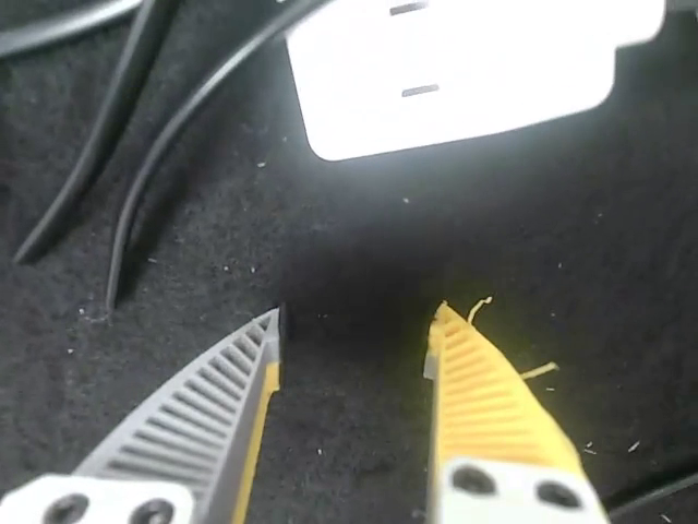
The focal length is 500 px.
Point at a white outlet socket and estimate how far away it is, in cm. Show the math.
Pixel: (458, 66)
Endpoints: (296, 87), (661, 24)
Apparent size = √((661 − 296)² + (87 − 24)²) = 370 px
Real size ≈ 5.7 cm
Depth = focal length × real size ÷ apparent size = 500 × 5.7 ÷ 370 = 7.7 cm
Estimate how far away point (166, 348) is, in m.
0.125
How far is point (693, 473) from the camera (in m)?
0.147
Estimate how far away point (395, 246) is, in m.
0.115
